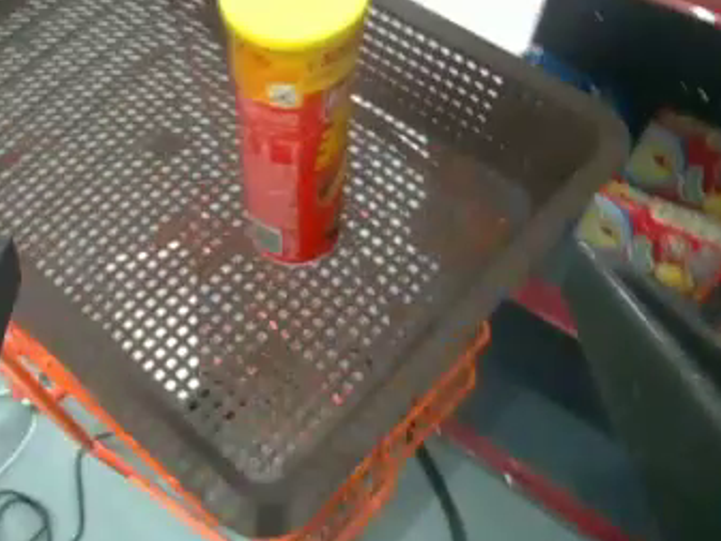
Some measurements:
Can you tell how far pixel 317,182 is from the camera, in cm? 43.4cm
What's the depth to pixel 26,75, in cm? 56.7cm
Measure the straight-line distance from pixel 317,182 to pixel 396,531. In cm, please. 85.5cm
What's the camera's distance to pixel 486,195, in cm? 55.0cm
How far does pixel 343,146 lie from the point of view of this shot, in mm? 422mm
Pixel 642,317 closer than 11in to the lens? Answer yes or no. yes
